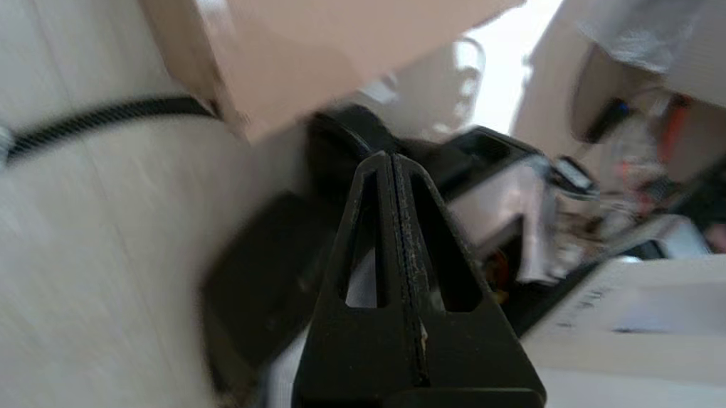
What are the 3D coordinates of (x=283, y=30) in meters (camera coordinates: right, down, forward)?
(-0.056, -0.120, 0.317)

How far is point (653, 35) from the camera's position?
101.3cm

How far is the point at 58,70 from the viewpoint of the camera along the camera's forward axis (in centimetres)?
41.0

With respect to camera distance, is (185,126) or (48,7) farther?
(185,126)

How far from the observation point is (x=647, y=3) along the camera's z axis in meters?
1.01

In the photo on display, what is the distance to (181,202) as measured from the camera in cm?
54.6

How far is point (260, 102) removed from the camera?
321 millimetres

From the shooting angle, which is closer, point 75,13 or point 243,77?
point 243,77

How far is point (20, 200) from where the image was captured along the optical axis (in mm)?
443

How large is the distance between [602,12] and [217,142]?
0.85 m

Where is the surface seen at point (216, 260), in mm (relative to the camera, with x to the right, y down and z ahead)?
(-189, 72, 594)

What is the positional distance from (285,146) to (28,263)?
0.31 metres

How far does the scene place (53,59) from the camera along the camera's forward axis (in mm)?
404

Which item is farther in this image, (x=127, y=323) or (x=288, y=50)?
(x=127, y=323)

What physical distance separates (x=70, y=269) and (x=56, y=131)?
6.49 inches

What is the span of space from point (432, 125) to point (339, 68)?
46.6 cm

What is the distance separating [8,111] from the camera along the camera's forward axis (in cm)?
40.0
